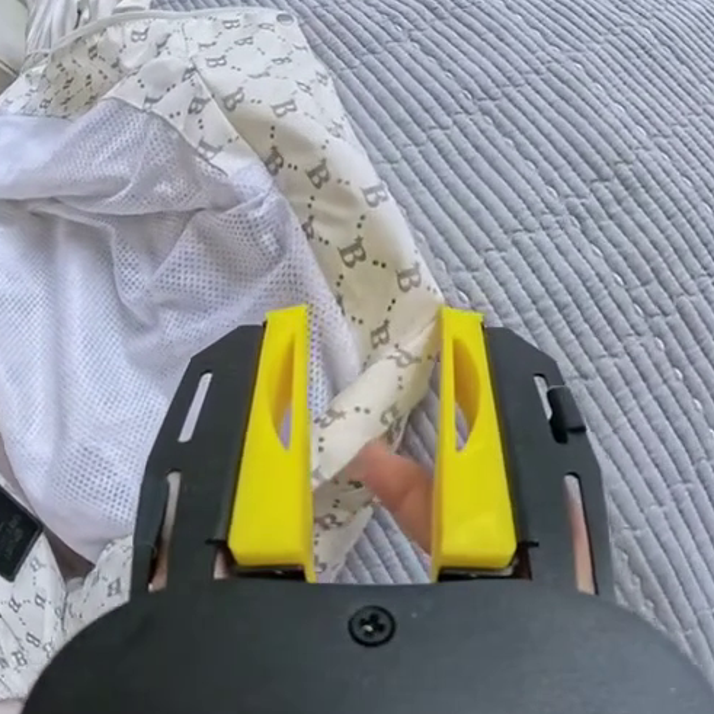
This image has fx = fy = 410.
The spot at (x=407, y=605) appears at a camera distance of 5.0 cm.
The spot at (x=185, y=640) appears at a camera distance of 4.6 cm.
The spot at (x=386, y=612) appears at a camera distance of 5.0 cm.
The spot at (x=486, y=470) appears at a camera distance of 7.4 cm.
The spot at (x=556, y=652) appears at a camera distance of 4.3 cm.
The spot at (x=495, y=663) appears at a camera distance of 4.3 cm.
